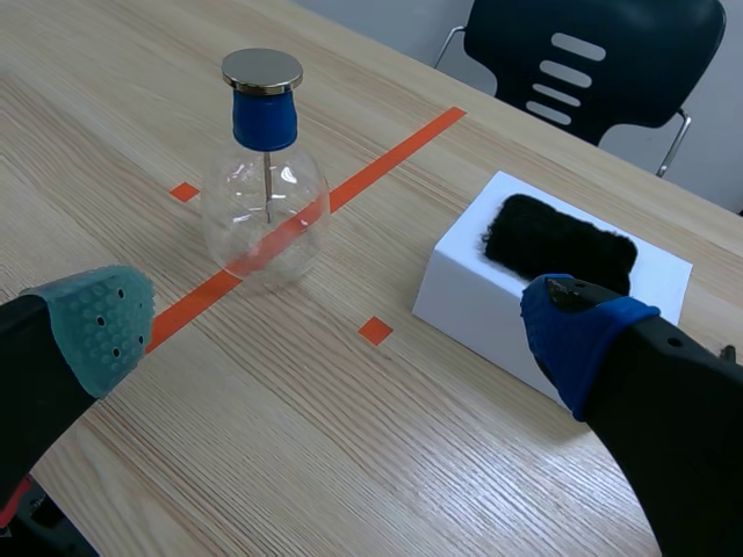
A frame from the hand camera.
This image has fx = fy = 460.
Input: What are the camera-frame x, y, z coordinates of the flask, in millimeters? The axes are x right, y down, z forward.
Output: -74, -53, 293
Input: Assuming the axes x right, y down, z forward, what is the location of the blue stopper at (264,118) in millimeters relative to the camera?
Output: -68, -93, 267
